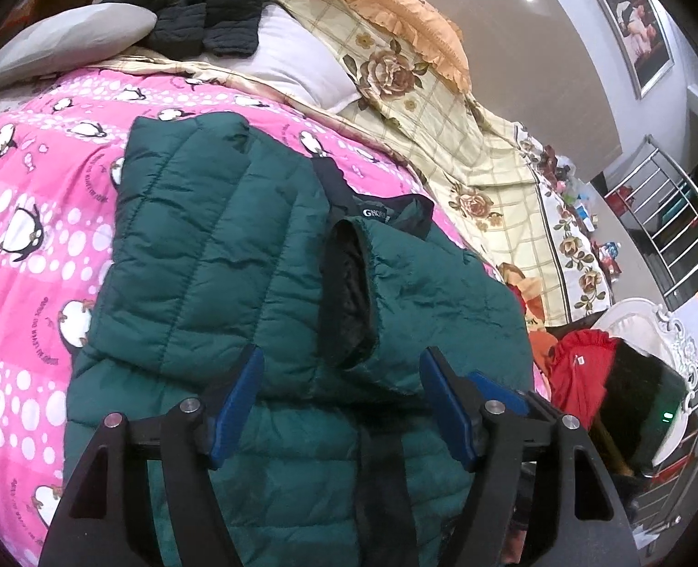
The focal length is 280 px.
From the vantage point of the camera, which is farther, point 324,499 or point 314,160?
point 314,160

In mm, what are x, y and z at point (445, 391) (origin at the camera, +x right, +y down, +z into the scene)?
(33, 37, 88)

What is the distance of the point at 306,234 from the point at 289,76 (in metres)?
0.524

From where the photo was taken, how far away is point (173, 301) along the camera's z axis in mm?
138

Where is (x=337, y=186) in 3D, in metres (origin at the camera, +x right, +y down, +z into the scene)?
(-0.012, -0.099, 0.278)

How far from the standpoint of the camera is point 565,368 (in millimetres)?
541

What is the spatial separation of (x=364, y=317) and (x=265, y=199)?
0.103 m

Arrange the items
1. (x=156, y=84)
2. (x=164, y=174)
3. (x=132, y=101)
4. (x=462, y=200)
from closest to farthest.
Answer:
(x=164, y=174), (x=132, y=101), (x=156, y=84), (x=462, y=200)

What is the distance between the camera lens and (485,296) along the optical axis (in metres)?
0.308

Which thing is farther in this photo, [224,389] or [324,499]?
[324,499]

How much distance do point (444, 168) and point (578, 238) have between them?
1.785 feet

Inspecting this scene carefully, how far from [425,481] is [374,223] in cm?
23.9

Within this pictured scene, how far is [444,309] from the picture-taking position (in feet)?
0.845

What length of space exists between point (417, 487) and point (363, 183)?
1.183ft

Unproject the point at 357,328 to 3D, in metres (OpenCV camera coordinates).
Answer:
(0.005, 0.026, 0.163)

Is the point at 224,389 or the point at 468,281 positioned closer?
the point at 224,389

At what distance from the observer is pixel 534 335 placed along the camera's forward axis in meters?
0.585

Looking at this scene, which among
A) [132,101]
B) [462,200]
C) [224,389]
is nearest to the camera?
[224,389]

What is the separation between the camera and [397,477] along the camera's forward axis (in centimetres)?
19.7

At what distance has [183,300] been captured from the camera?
0.140m

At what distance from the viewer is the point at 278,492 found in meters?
0.137

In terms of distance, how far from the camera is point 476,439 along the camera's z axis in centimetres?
6.5

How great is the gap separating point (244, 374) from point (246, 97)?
406 mm
